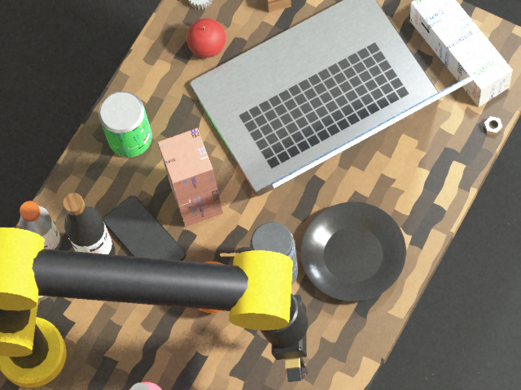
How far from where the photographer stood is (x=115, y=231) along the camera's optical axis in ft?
8.621

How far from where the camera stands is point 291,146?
2.660 metres

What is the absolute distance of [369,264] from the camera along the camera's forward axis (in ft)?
8.484

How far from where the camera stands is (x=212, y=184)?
2.511 meters

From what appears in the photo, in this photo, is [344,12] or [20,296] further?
[344,12]

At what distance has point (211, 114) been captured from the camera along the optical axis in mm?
2690

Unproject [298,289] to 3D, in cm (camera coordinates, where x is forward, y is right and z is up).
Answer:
(258.2, 6.1, -15.2)

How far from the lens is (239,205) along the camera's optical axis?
264.1 centimetres

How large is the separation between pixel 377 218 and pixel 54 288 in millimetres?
654

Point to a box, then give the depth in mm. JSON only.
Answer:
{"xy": [190, 176], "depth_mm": 2455}

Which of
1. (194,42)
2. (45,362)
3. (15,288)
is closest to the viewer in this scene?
(15,288)

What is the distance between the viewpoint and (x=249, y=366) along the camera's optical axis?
8.337 feet

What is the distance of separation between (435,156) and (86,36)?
1.142m

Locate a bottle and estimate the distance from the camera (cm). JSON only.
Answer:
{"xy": [40, 224], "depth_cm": 252.3}

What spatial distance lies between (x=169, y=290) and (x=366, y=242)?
0.518 m

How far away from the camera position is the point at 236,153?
2.661 meters

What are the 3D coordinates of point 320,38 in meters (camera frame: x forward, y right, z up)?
(2.728, 0.101, 0.265)

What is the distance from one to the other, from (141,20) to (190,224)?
1.016 meters

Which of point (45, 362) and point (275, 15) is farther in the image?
point (275, 15)
